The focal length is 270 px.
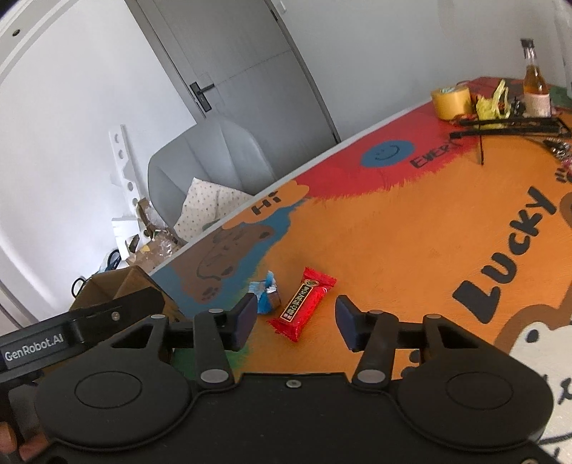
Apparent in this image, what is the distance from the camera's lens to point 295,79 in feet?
5.606

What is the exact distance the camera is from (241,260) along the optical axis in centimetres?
36.2

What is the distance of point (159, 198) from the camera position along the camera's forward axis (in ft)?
3.038

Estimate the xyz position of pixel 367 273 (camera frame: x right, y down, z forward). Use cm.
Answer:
(7.0, 3.6, 24.5)

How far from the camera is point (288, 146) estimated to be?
193.9 cm

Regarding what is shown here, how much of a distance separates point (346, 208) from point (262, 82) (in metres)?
1.705

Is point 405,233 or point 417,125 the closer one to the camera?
point 405,233

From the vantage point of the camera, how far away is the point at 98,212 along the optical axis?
161.8 cm

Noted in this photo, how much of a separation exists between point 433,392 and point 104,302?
433mm

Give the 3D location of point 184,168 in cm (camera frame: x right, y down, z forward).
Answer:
(-43.5, -26.9, 97.9)

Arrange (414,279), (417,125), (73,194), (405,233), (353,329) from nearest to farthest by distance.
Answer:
(353,329)
(414,279)
(405,233)
(417,125)
(73,194)

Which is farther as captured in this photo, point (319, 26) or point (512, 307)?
point (319, 26)

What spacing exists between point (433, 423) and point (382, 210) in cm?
28.7

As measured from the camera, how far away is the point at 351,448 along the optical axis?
3.6cm

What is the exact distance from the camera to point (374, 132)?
49.6 cm

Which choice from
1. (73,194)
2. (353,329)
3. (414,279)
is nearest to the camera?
(353,329)

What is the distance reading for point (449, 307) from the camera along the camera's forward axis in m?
0.177

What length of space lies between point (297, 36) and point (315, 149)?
0.905m

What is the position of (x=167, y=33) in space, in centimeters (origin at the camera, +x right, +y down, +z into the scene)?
(-85.6, -136.9, 126.0)

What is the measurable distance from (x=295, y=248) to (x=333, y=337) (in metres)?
0.139

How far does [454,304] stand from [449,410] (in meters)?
0.167

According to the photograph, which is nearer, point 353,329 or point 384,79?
point 353,329

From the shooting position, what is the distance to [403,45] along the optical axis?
0.801 meters
